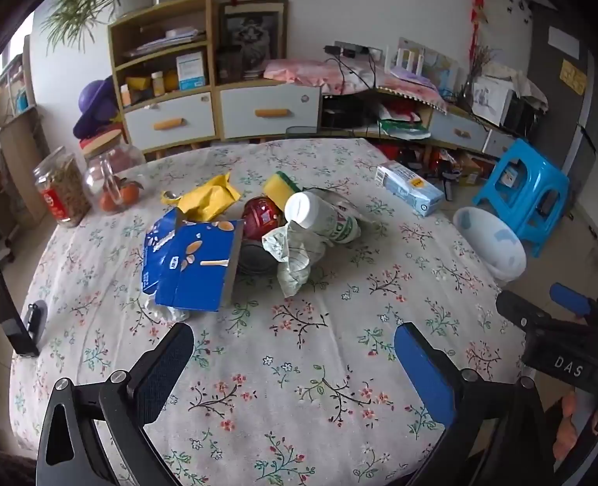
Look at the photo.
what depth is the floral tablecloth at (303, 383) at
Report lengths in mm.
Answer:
199
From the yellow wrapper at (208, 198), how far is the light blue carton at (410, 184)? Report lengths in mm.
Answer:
325
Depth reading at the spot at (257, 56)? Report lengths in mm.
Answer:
900
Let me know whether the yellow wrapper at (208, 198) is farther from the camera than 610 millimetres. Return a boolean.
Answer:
false
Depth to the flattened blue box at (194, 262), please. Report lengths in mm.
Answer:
219
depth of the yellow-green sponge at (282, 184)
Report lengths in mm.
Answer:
277
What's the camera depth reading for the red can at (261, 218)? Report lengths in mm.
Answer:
288
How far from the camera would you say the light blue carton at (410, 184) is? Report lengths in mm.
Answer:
375
